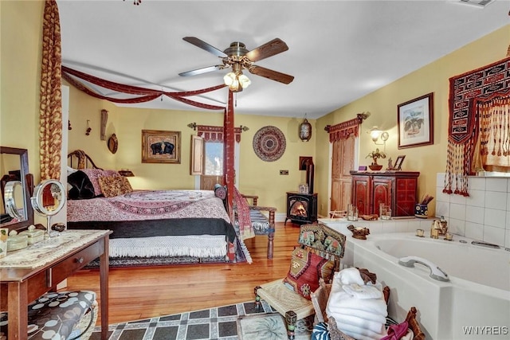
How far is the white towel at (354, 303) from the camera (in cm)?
135.9
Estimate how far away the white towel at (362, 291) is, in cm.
138.8
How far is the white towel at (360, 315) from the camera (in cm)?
134.1
